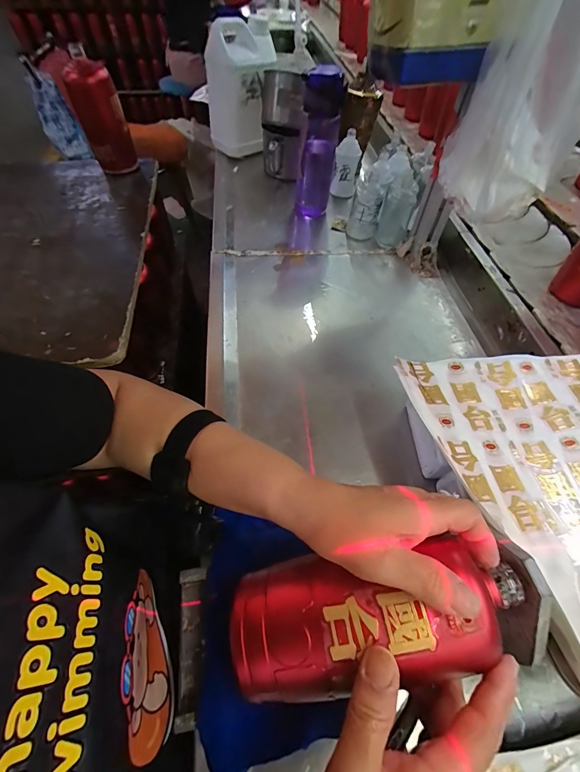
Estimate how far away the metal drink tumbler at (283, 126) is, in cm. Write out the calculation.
Edge pixels: (283, 70), (283, 181)
True span ≈ 24.2 cm
Apparent span = 181 - 70 = 111 px
Focal length ≈ 330 px
Depth = focal length × true span / apparent span = 330 × 24.2 / 111 = 71.9 cm
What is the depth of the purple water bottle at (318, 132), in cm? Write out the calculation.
Edge pixels: (325, 64), (314, 218)
True span ≈ 28.9 cm
Apparent span = √((325 - 314)² + (218 - 64)²) = 154 px
Depth = focal length × true span / apparent span = 330 × 28.9 / 154 = 61.9 cm
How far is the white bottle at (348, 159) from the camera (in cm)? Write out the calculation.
Edge pixels: (352, 128), (342, 198)
True span ≈ 15.1 cm
Apparent span = √((352 - 342)² + (198 - 128)²) = 71 px
Depth = focal length × true span / apparent span = 330 × 15.1 / 71 = 70.2 cm
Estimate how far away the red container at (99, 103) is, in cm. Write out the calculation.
Edge pixels: (75, 48), (123, 174)
True span ≈ 25.9 cm
Apparent span = √((123 - 75)² + (174 - 48)²) = 135 px
Depth = focal length × true span / apparent span = 330 × 25.9 / 135 = 63.3 cm
